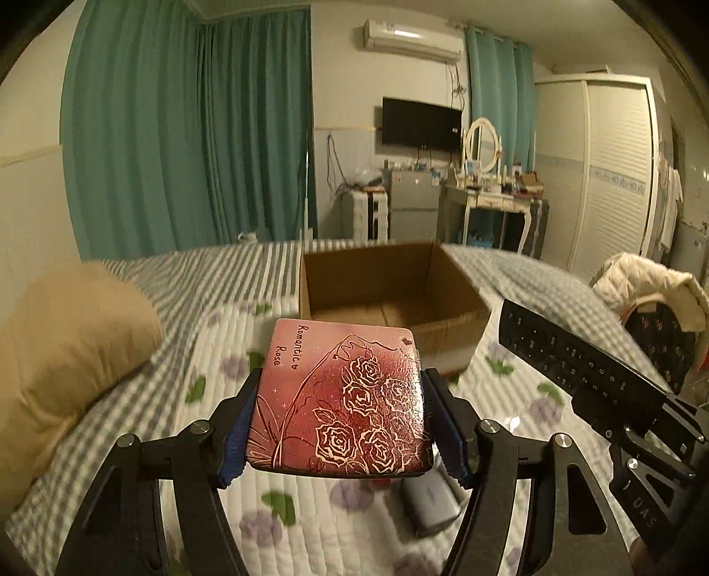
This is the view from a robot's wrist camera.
Operator: How much more remote from the camera is pixel (481, 394) than the flat pink rose-printed case near (341, 394) (metres)?
Robot: 0.218 m.
Operator: Is it the case that pixel (191, 166) is closer to the camera than the grey case near (430, 505)?
Robot: Nope.
Operator: Hey, which is nearer the camera, pixel (407, 112) or the open cardboard box near (390, 288)?
Robot: The open cardboard box near (390, 288).
Operator: depth from camera for pixel (316, 342)
Use metres.
Robot: 0.117 m.
Operator: Length of the straight line joining the flat pink rose-printed case near (341, 394) and the open cardboard box near (390, 288) (metres)?
Robot: 0.374 m.
